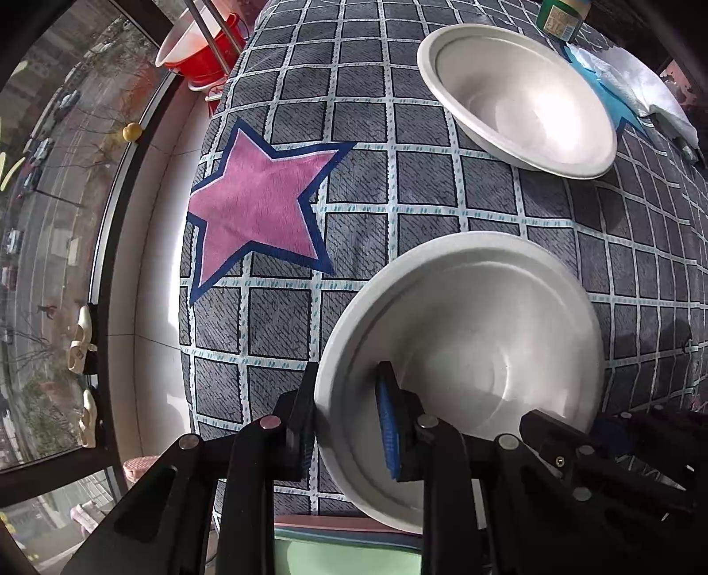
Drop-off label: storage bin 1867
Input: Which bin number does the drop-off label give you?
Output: Bin 1867
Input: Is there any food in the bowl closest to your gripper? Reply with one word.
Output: No
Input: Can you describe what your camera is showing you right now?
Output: I'm looking down at a bed-like surface covered in dark grey checked fabric with star patterns, with two pale bowls on it and black gripper parts reaching in from the bottom. On the left, a window looks out over a street with parked cars, and a red container stands near the top.
Input: Taking depth into account, what's the distance between the white bowl at 478,345 and the pink star at 261,208 (cm)? Round it. Don't use digits.
Output: Fourteen centimetres
Input: Compute the depth of the pink star at 261,208 in camera coordinates. [cm] Round it. Don't use digits.
Output: Fifteen centimetres
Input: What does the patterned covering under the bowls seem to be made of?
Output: Woven fabric
